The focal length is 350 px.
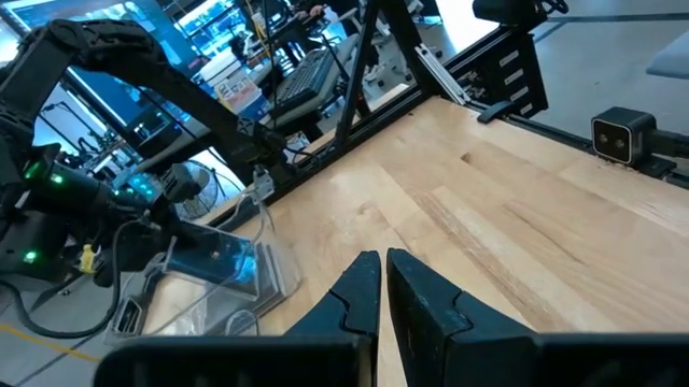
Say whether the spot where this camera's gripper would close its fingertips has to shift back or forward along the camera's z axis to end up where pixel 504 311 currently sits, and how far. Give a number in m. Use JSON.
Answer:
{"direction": "forward", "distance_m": 0.195}

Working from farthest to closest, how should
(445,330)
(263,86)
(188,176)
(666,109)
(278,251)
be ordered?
(666,109) → (263,86) → (278,251) → (188,176) → (445,330)

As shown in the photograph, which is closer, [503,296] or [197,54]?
[503,296]

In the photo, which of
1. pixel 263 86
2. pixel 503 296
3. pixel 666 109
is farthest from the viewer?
pixel 666 109

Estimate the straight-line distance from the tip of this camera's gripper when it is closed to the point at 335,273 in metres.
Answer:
0.364

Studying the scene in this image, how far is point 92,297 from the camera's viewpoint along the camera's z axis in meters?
3.276

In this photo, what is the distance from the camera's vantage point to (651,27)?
6.298 ft

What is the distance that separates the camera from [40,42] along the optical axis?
1.281 ft

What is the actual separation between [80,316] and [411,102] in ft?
11.914

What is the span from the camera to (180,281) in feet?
2.256

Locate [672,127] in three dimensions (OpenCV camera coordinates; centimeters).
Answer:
(127.7, -27.7, 135.7)

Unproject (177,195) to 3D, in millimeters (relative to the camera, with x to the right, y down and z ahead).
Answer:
(-205, -3, 418)

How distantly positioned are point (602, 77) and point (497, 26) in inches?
58.37

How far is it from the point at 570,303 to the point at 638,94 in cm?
183.5

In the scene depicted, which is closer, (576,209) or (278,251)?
(576,209)

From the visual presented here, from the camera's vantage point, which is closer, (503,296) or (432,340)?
(432,340)

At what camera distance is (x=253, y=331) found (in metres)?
0.445

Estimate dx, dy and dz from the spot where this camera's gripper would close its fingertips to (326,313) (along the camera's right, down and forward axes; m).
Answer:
(-0.014, 0.003, -0.044)

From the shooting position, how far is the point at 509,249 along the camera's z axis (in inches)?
13.79

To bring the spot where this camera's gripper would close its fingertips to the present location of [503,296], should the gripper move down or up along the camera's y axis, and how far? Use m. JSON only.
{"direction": "down", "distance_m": 0.071}

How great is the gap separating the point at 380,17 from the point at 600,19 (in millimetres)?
2352

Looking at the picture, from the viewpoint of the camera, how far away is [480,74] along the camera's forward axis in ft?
2.371

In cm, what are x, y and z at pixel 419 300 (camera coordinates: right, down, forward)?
(1.5, 2.2, 7.3)

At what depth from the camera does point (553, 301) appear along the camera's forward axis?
11.38 inches

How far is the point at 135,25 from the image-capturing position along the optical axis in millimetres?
486

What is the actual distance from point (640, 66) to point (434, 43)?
78.56 inches

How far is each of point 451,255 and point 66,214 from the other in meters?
0.419
